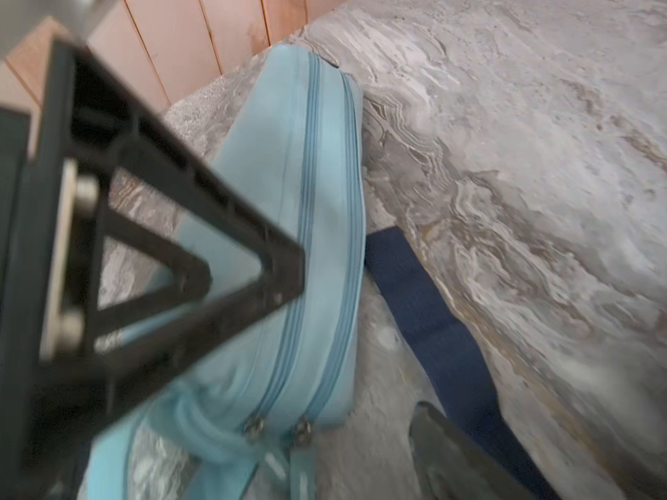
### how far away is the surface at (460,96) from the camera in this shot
Estimated at 10.4 in.

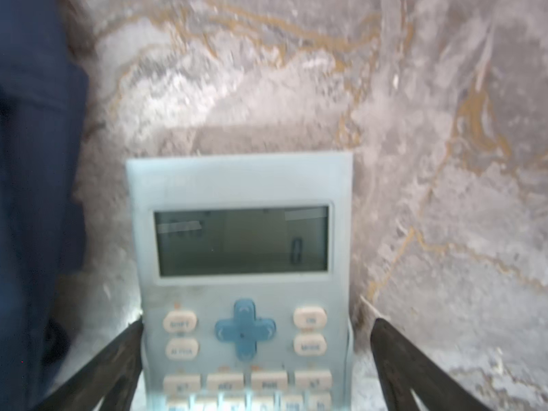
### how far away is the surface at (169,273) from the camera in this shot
Estimated at 3.1 in.

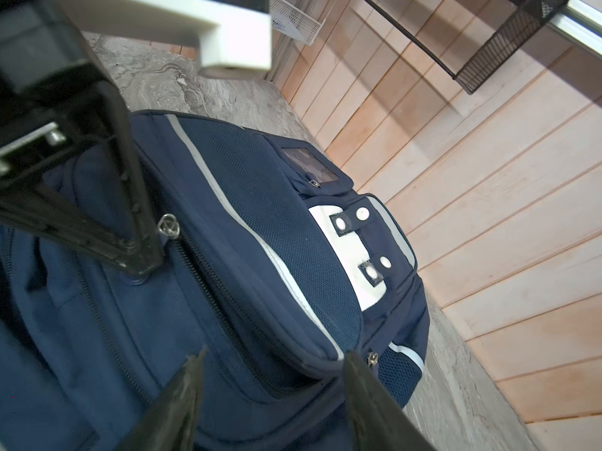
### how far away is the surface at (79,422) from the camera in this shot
Estimated at 4.3 in.

